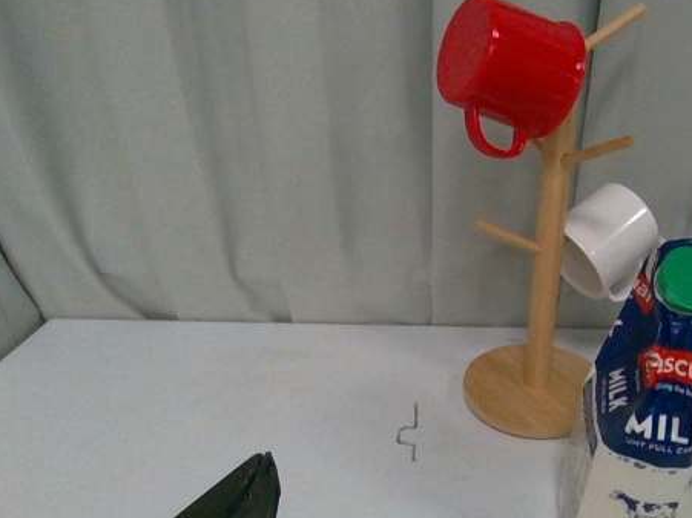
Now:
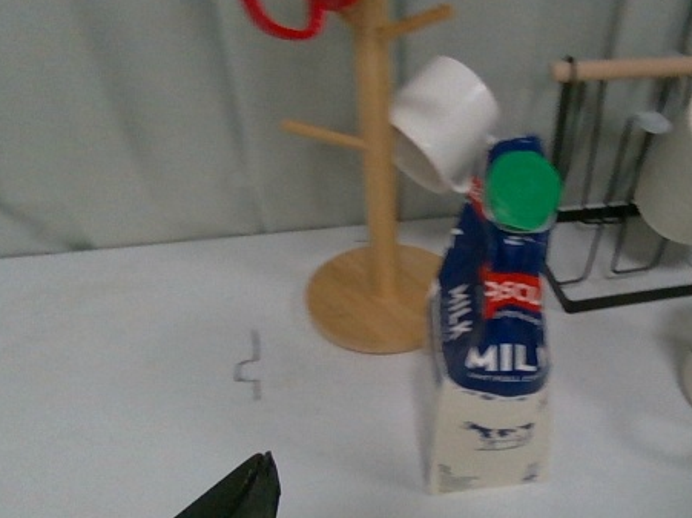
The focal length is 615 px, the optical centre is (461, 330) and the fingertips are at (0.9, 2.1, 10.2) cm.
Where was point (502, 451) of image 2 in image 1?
out of view
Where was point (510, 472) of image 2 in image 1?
out of view
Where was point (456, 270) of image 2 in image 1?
[613, 357]
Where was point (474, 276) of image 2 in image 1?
[632, 360]
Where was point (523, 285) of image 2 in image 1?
[684, 362]
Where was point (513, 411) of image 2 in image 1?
[662, 484]
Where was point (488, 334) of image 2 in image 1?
[648, 403]
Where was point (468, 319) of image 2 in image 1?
[624, 395]
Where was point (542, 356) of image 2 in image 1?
out of view
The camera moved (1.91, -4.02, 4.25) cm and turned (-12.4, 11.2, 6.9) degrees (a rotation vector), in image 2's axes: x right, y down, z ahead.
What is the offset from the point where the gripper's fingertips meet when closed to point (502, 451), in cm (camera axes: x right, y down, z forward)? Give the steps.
Match in image 1: out of view, so can't triangulate
Depth ≈ 33.0 cm
Right of the camera = (x − centre x) × depth / focal length = (502 − 461) × 33.0 / 615 = 2.2 cm
Down from the camera = (y − centre y) × depth / focal length = (451 − 330) × 33.0 / 615 = 6.5 cm
From the fingertips = (right, down, depth) − fingertips = (2.2, 6.5, 33.0) − (0.9, 2.1, 10.2) = (1.3, 4.4, 22.8) cm
Is that point where the fingertips would close? no
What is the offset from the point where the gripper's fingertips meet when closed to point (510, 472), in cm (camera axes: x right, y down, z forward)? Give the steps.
Match in image 1: out of view, so can't triangulate
Depth ≈ 36.0 cm
Right of the camera = (x − centre x) × depth / focal length = (510 − 461) × 36.0 / 615 = 2.9 cm
Down from the camera = (y − centre y) × depth / focal length = (472 − 330) × 36.0 / 615 = 8.3 cm
From the fingertips = (right, down, depth) − fingertips = (2.9, 8.3, 36.0) − (0.9, 2.1, 10.2) = (2.0, 6.2, 25.8) cm
Is that point where the fingertips would close? no
